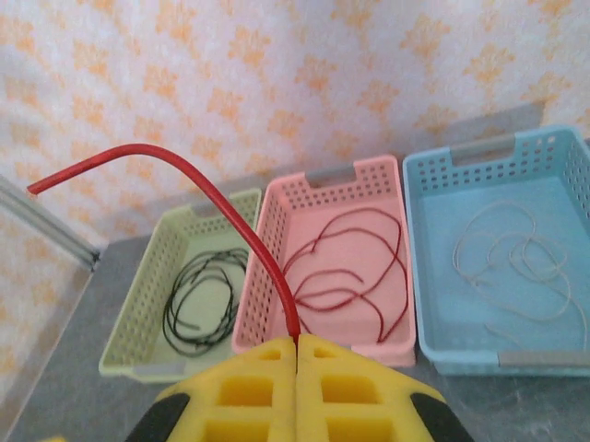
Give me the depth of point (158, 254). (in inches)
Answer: Approximately 24.5 in.
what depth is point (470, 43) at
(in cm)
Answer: That's 44.2 cm.
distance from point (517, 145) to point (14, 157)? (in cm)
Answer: Straight line: 82.2 cm.
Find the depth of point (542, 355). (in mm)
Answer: 302 mm.
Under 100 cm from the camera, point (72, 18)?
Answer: Yes.
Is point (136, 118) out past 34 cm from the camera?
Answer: Yes.
